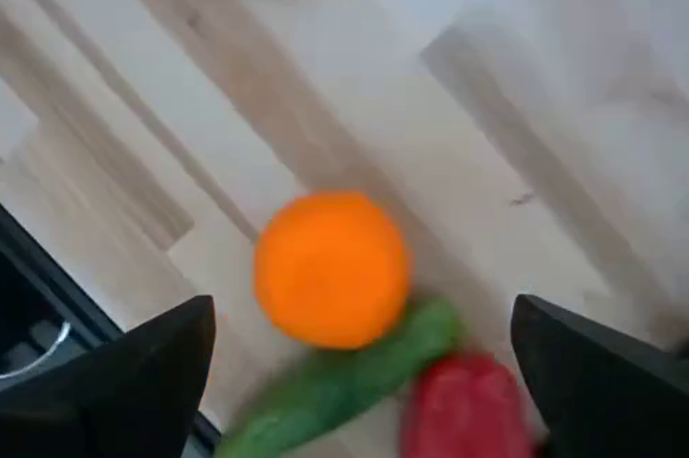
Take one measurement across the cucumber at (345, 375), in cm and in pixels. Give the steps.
Physical span ≈ 15.6 cm
Edge pixels: (215, 452), (456, 311)
Span in pixels = √((456 - 215)² + (452 - 311)²) = 279 px
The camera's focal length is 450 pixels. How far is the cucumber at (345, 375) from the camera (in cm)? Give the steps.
Distance from the camera = focal length · physical span / span in pixels = 450 · 15.6 / 279 = 25.2 cm
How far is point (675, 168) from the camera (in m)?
0.222
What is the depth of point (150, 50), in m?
0.241
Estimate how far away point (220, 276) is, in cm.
26.0
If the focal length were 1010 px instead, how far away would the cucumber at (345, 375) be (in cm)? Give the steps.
Distance from the camera = focal length · physical span / span in pixels = 1010 · 15.6 / 279 = 56.5 cm
